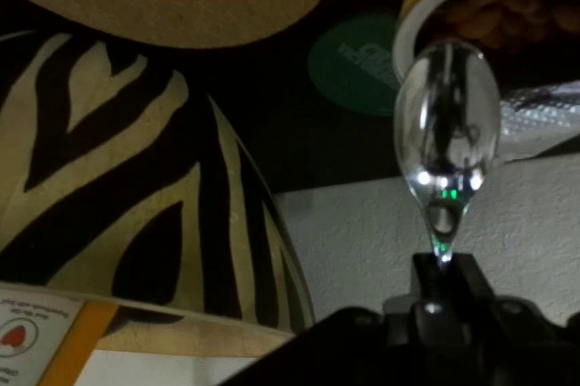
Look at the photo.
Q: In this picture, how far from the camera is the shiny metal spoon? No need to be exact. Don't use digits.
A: fifteen centimetres
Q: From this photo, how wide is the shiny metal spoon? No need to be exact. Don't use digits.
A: three centimetres
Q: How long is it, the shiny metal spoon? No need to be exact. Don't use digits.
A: seven centimetres
